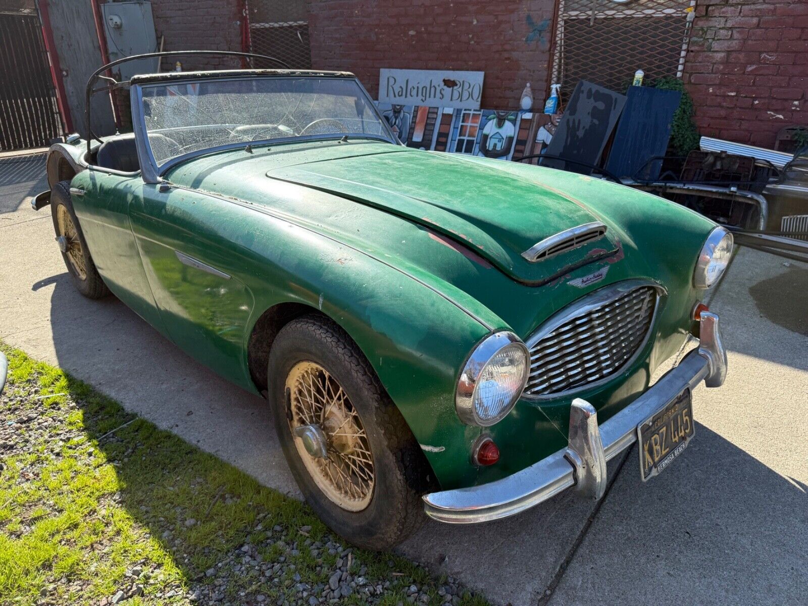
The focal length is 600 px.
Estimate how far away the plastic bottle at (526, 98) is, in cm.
692.6
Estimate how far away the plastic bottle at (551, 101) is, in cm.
671.5
